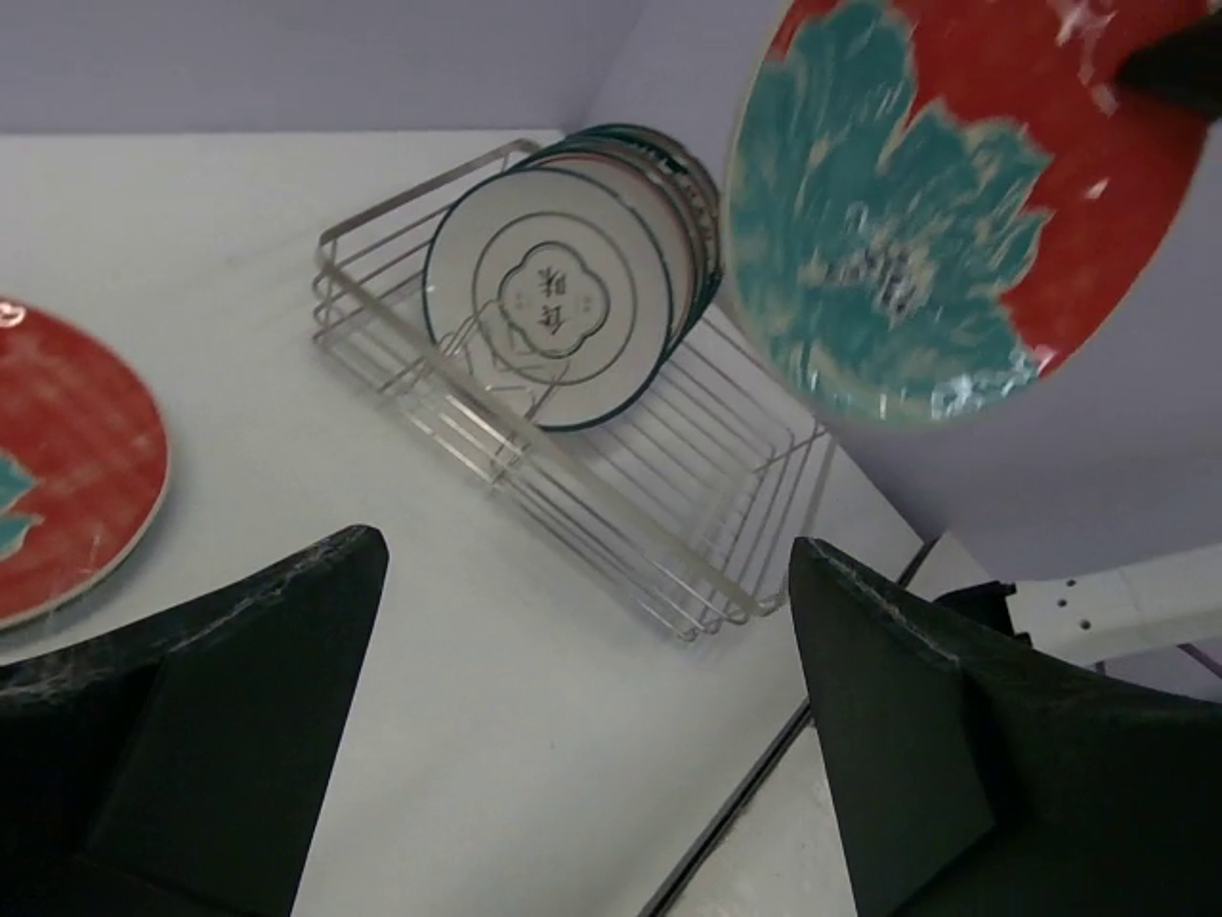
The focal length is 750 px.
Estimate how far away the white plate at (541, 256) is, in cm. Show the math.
True span ≈ 19.0 cm
Edges: (455, 207), (649, 377)
Apparent span = √((649 − 455)² + (377 − 207)²) = 258 px
Distance = focal length × true span / apparent span = 750 × 19.0 / 258 = 55.2 cm
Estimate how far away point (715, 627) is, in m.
0.613
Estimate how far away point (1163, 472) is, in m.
0.736
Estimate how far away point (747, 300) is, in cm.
34.3
